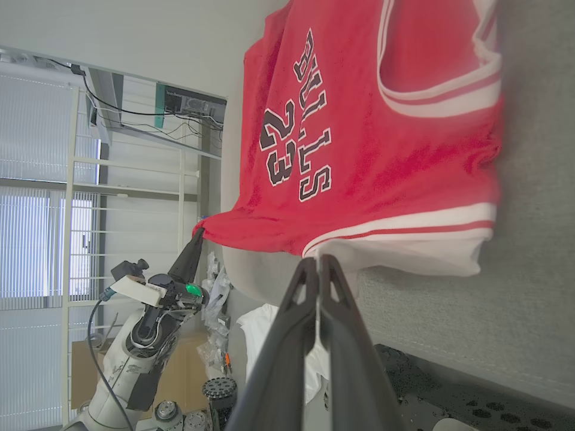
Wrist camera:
Operator: What's the distance to pixel x=511, y=32 from the camera position (cm)? Roughly is fine.
Robot: Roughly 12 cm
Operator: What's the distance to pixel x=292, y=38 from the camera position (cm)? Roughly is fine.
Robot: Roughly 31 cm
Operator: What's the distance to pixel x=514, y=292 from the camera position (cm)? Roughly is fine.
Robot: Roughly 12 cm
Operator: What's the distance to pixel x=68, y=221 from the camera position (cm)? Roughly is fine.
Robot: Roughly 229 cm
Operator: What's the distance to pixel x=9, y=291 from the camera position (cm)? Roughly is fine.
Robot: Roughly 217 cm
Operator: What's the distance to pixel x=199, y=109 from the camera position (cm)? Roughly is fine.
Robot: Roughly 161 cm
Operator: Camera distance of pixel x=157, y=72 (cm)? Roughly is fine.
Robot: Roughly 109 cm
